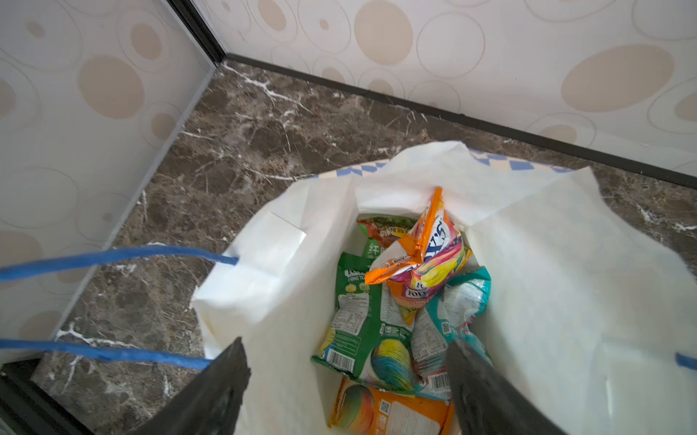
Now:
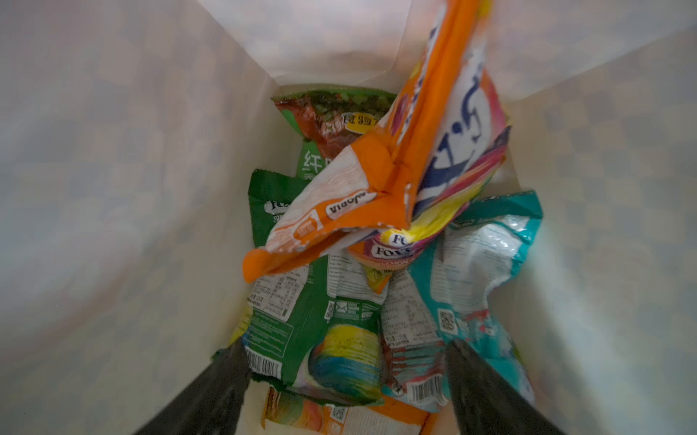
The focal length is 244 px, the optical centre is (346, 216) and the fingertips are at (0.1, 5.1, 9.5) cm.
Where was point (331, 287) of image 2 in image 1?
[383, 317]
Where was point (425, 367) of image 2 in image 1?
[438, 365]
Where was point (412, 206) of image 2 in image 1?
[423, 258]
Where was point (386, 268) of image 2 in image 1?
[413, 306]
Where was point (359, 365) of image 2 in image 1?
[399, 365]
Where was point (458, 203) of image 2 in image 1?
[447, 269]
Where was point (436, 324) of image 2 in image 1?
[441, 333]
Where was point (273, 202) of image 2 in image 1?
[349, 270]
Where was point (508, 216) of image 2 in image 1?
[474, 279]
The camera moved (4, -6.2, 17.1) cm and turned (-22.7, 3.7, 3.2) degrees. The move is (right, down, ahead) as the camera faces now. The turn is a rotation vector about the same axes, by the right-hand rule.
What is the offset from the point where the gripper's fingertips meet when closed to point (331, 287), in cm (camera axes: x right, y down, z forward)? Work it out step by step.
Match in image 1: (383, 317)
Lens distortion: small, but non-square pixels can throw off triangulation
Depth by eye ≈ 18.1 cm
Right of the camera ≈ -1.1 cm
Down from the camera ≈ 5.0 cm
From the fingertips = (right, down, depth) - fingertips = (-1.1, 5.0, 18.1) - (0.1, 5.1, 9.5) = (-1.2, -0.1, 8.6) cm
Would closing now pinch that exact spot? no
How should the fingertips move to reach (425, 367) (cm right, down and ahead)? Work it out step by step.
Match in image 1: (438, 365)
Lens distortion: small
Corrected for the turn = (438, 365) rotated by (22.7, -3.7, -3.2) degrees = (414, 248)
Parallax in y = 248 - 367 = -119 px
Pixels from centre = 248 - 216 = 32 px
Depth = (focal length × move down - pixels from centre × move ahead) / parallax = (244 × (-6.2) - 32 × 17.1) / (-119) = (-1512.8 - 547.2) / (-119) = -2060 / (-119) = 17.3 cm
Right of the camera ≈ 5.6 cm
Down from the camera ≈ 10.0 cm
From the fingertips = (right, down, depth) - fingertips = (5.6, 10.0, 17.3) - (0.1, 5.1, 9.5) = (5.5, 4.9, 7.8) cm
Would closing now pinch that exact spot? no
